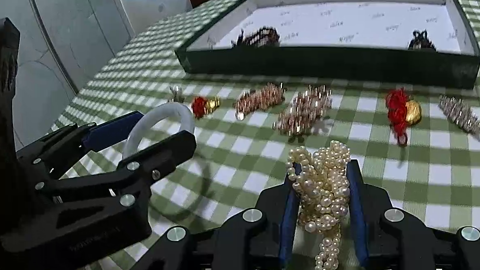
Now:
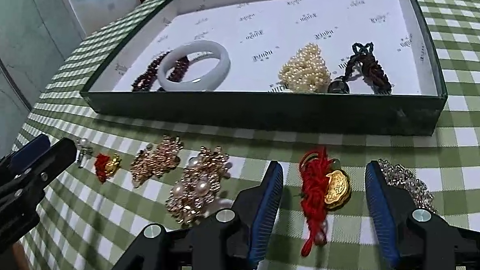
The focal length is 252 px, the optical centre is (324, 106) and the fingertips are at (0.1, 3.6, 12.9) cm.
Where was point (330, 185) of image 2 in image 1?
[408, 109]
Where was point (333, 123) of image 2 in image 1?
[406, 74]
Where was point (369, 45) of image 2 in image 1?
[424, 32]
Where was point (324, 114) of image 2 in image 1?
[397, 68]
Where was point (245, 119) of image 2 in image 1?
[343, 70]
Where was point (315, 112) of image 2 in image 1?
[390, 65]
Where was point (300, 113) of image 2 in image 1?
[380, 64]
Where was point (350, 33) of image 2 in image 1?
[411, 27]
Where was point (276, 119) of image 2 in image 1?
[364, 71]
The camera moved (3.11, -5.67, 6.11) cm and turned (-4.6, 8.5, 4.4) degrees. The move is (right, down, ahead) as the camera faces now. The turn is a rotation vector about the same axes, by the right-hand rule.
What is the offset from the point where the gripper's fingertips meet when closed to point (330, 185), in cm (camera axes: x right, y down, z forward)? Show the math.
In image 1: (408, 109)
Lens distortion: small
Without the rotation = (408, 109) rotated by (4.6, -8.5, -4.4) degrees = (368, 84)
Shift in y = 84 - 185 = -101 px
Pixels from centre = 84 - 106 = -22 px
Depth = (focal length * move down - pixels from centre * move ahead) / shift = (252 * (-5.67) - (-22) * 6.11) / (-101) = (-1428.84 - (-134.42)) / (-101) = -1294.42 / (-101) = 12.8 cm
Right of the camera ≈ 0.3 cm
Down from the camera ≈ 4.2 cm
From the fingertips = (right, down, depth) - fingertips = (0.3, 4.2, 12.8) - (0.1, 3.6, 12.9) = (0.2, 0.6, -0.1) cm
Would closing now pinch that exact spot? yes
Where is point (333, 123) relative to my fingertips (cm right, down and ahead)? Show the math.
In image 1: (406, 74)
Lens distortion: small
Without the rotation = (406, 74) rotated by (4.6, -8.5, -4.4) degrees = (364, 50)
Shift in y = 50 - 123 = -73 px
Pixels from centre = 50 - 106 = -56 px
Depth = (focal length * move down - pixels from centre * move ahead) / shift = (252 * (-5.67) - (-56) * 6.11) / (-73) = (-1428.84 - (-342.16)) / (-73) = -1086.68 / (-73) = 14.9 cm
Right of the camera = (x - centre x) * depth / focal length = (333 - 324) * 14.9 / 252 = 0.5 cm
Down from the camera = (y - centre y) * depth / focal length = (123 - 106) * 14.9 / 252 = 1.0 cm
From the fingertips = (right, down, depth) - fingertips = (0.5, 1.0, 14.9) - (0.1, 3.6, 12.9) = (0.4, -2.6, 2.0) cm
Would closing now pinch that exact spot? no
